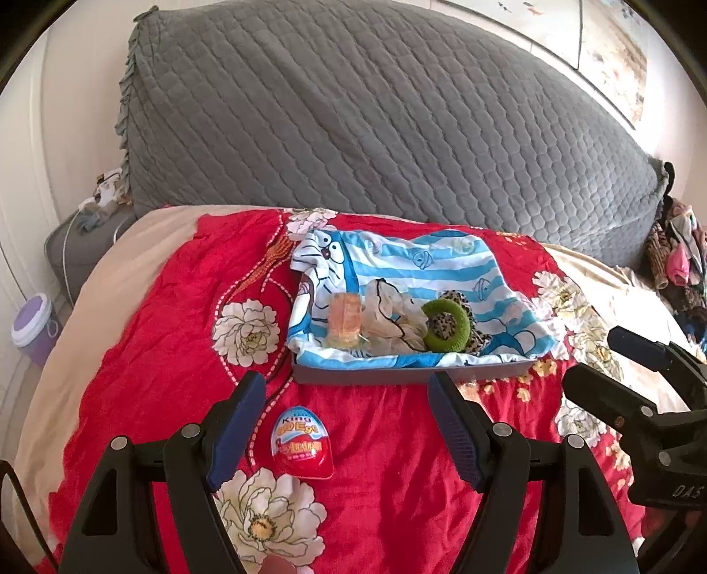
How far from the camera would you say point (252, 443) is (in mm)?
225

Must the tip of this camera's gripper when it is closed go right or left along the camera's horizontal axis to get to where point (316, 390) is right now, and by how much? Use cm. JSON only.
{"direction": "left", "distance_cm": 3.6}

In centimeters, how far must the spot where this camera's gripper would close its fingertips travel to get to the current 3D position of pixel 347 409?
15.6

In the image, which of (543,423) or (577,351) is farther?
(577,351)

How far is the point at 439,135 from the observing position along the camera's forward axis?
522 millimetres

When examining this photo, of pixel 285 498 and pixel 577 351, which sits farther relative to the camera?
pixel 577 351

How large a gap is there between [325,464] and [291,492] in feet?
0.150

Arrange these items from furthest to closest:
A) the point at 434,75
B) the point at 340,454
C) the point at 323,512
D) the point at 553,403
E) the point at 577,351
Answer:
the point at 434,75 > the point at 577,351 > the point at 553,403 > the point at 340,454 > the point at 323,512

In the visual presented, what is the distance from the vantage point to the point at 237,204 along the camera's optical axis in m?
0.577

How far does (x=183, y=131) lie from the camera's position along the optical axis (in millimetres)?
448

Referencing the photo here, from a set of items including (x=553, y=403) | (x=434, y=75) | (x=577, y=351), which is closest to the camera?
(x=553, y=403)

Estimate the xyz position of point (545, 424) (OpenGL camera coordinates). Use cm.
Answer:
(24.0, -15.0, -24.7)

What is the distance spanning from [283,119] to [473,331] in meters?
0.547

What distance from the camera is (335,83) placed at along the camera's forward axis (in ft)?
1.452

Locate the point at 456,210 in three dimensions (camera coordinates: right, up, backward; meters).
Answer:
(0.271, 0.233, -0.632)

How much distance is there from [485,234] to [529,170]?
10.91 inches

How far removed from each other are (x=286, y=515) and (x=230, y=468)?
182mm

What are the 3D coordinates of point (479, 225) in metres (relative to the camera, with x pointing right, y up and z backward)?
(0.348, 0.207, -0.656)

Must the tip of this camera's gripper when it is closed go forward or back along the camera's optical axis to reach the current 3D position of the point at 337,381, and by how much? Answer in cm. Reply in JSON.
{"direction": "forward", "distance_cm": 15.0}

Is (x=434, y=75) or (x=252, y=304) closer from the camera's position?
(x=252, y=304)

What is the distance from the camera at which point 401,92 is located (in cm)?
46.1

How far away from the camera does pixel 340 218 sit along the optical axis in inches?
21.15

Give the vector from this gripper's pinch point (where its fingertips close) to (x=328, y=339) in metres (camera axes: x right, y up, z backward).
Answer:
(-0.022, -0.005, -0.159)

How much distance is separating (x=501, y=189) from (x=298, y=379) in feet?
2.220

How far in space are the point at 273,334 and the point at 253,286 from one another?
0.085m

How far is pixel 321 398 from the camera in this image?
273 mm

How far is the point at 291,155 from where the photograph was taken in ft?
1.741
